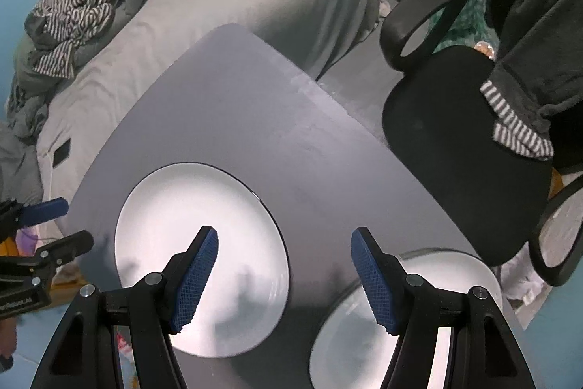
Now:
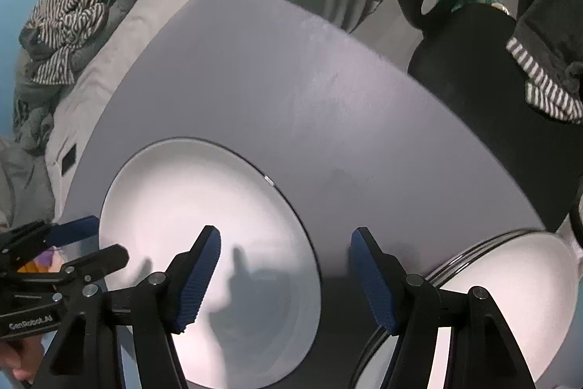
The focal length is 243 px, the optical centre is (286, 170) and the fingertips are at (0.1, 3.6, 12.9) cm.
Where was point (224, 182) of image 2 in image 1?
[218, 194]
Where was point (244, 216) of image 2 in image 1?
[233, 223]
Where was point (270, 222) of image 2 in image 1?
[254, 230]
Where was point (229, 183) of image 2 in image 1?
[223, 195]
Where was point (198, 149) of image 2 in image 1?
[199, 169]
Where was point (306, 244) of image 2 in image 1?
[282, 251]
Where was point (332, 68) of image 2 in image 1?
[311, 118]
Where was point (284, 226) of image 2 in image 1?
[265, 234]
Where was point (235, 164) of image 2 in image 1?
[228, 181]
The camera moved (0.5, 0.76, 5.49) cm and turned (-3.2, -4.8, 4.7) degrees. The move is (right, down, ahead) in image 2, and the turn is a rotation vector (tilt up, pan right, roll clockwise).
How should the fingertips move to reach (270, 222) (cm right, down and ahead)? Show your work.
Match in image 1: (254, 230)
Lens distortion: small
With the camera's turn undone = (254, 230) rotated by (3.2, 4.8, -4.7) degrees = (279, 217)
Shift in x = 279 - 270 = 9 px, too small to triangulate
Estimated depth: about 13.5 cm
Right of the camera = (x - centre x) * depth / focal length = (270 - 286) * 13.5 / 243 = -0.9 cm
Down from the camera = (y - centre y) * depth / focal length = (222 - 170) * 13.5 / 243 = 2.9 cm
Offset = (right, down, depth) - fingertips = (-0.9, 2.9, 13.5) - (0.1, 3.6, 12.9) = (-1.0, -0.7, 0.6) cm
Between the fingers? maybe
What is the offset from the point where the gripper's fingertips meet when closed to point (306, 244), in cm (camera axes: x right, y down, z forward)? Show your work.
Match in image 1: (282, 251)
Lens distortion: too large to triangulate
Estimated depth: about 11.4 cm
Right of the camera = (x - centre x) * depth / focal length = (306 - 286) * 11.4 / 243 = 0.9 cm
Down from the camera = (y - centre y) * depth / focal length = (244 - 170) * 11.4 / 243 = 3.5 cm
Offset = (right, down, depth) - fingertips = (0.9, 3.5, 11.4) - (0.1, 3.6, 12.9) = (0.8, -0.1, -1.5) cm
Between the fingers? yes
